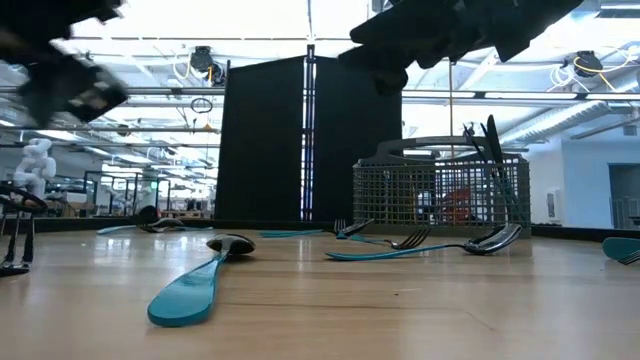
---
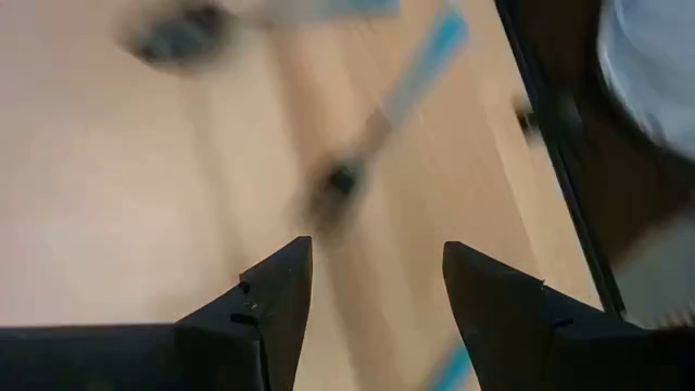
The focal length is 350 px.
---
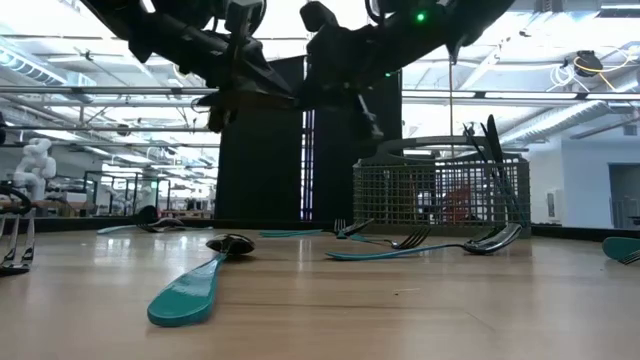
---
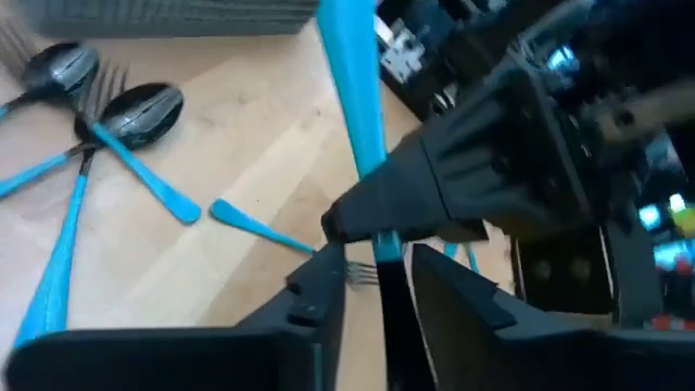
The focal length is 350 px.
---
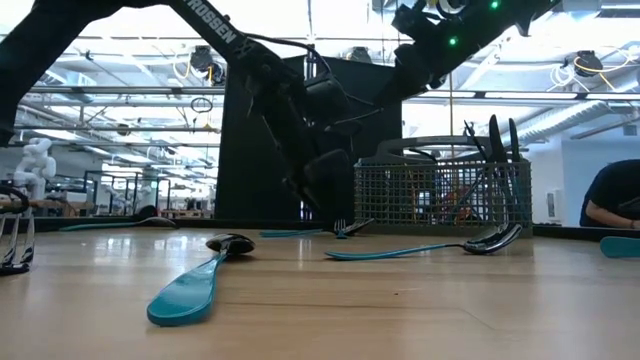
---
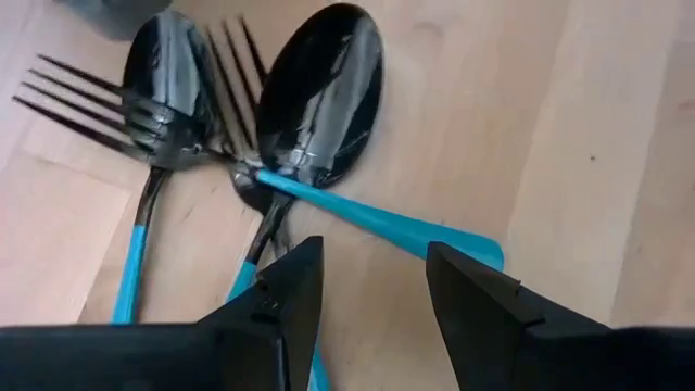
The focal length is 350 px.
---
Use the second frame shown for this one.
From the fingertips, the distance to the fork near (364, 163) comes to eleven centimetres.
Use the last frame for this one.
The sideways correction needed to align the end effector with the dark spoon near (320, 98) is two centimetres to the left.
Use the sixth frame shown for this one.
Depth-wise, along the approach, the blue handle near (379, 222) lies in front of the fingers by two centimetres.
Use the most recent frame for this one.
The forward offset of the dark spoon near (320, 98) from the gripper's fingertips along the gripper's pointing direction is two centimetres.
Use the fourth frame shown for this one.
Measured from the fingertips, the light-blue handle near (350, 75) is six centimetres away.
